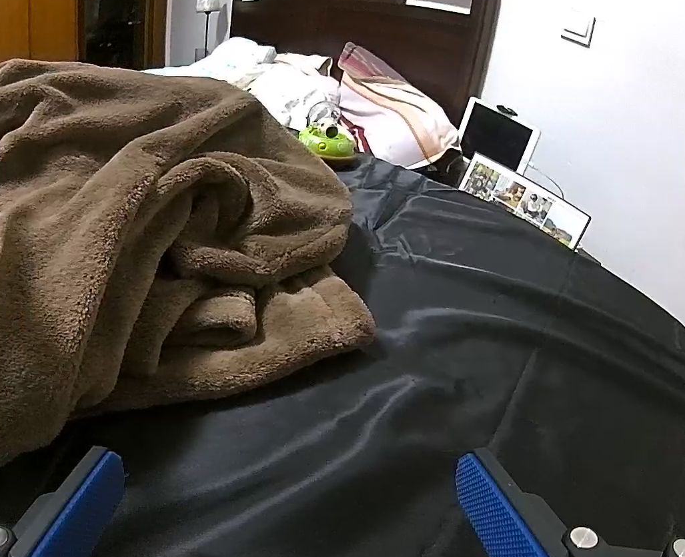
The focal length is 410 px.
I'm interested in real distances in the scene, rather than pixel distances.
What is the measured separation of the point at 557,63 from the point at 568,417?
1.006 metres

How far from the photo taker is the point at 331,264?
27.7 centimetres

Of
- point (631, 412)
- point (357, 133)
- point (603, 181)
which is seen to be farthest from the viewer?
point (357, 133)

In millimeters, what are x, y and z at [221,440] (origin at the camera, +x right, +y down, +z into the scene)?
(-50, 67, 157)

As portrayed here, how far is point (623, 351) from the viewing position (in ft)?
0.874

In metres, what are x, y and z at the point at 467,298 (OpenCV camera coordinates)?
(0.086, 0.012, 0.276)

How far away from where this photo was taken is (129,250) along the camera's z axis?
0.144m

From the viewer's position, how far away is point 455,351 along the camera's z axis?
230 millimetres

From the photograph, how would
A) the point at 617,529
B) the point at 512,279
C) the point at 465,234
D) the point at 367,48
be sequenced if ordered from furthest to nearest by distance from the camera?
the point at 367,48 → the point at 465,234 → the point at 512,279 → the point at 617,529

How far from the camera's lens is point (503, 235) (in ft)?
1.229

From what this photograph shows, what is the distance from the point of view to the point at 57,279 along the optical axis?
0.374 ft

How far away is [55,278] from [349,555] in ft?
0.473

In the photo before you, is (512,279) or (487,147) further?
(487,147)

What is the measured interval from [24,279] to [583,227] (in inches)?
32.72

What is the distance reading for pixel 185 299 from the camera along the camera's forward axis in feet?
0.562

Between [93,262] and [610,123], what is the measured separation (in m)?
1.066

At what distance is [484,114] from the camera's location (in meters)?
0.903

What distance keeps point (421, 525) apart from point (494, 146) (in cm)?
92.5

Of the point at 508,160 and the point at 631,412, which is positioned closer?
the point at 631,412

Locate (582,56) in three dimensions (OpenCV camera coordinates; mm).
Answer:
(609, -567, 790)

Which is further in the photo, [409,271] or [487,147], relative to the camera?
[487,147]

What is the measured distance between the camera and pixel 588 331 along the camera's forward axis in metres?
0.277

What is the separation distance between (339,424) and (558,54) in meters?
1.091
